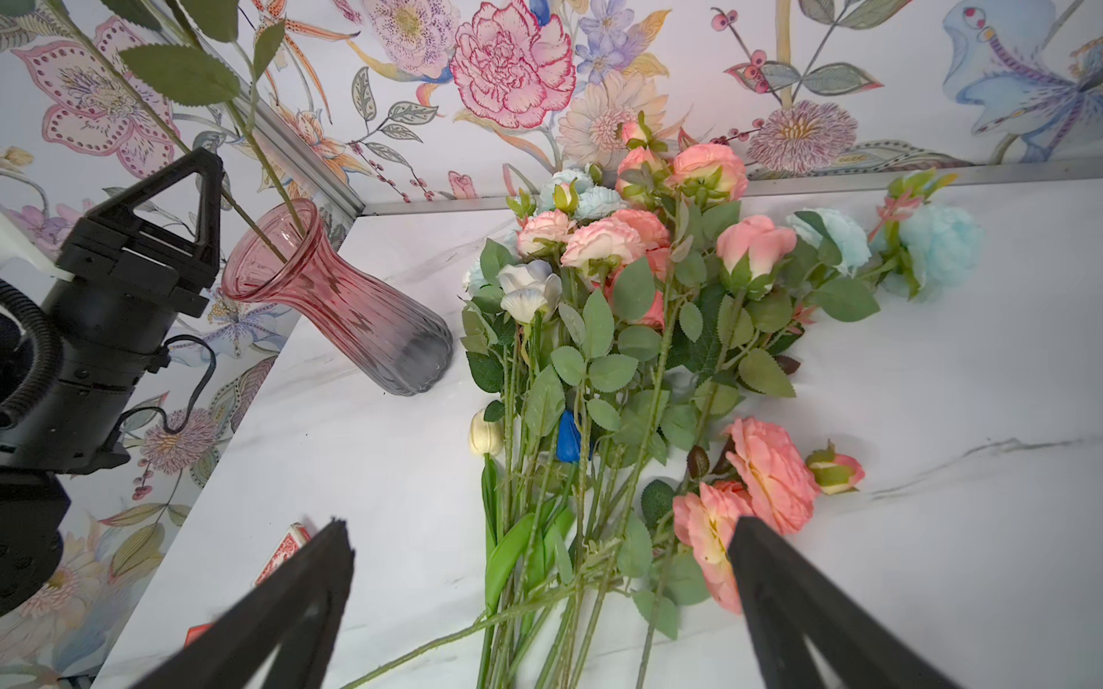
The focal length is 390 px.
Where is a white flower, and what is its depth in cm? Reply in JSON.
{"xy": [530, 283], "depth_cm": 35.4}
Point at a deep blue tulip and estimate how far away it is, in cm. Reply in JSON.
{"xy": [569, 448], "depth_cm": 33.1}
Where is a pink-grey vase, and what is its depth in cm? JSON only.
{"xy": [388, 333], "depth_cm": 39.2}
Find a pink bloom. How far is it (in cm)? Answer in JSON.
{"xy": [511, 63], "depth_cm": 41.6}
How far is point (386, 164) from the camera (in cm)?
63.1
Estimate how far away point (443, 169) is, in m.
0.596
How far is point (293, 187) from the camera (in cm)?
67.5
